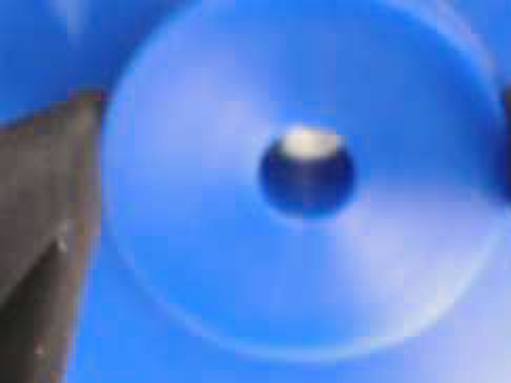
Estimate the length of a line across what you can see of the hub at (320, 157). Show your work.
True span ≈ 4.6 cm
Edge pixels: (104, 157), (503, 157)
Span in pixels = 503 − 104 = 399 px
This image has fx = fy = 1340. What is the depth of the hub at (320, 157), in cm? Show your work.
Distance = focal length × true span / span in pixels = 1340 × 4.6 / 399 = 15.4 cm
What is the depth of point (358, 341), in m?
0.163
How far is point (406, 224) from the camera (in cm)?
15.9
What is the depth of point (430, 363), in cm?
17.3
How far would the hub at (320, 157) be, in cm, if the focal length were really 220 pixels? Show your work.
Distance = focal length × true span / span in pixels = 220 × 4.6 / 399 = 2.5 cm
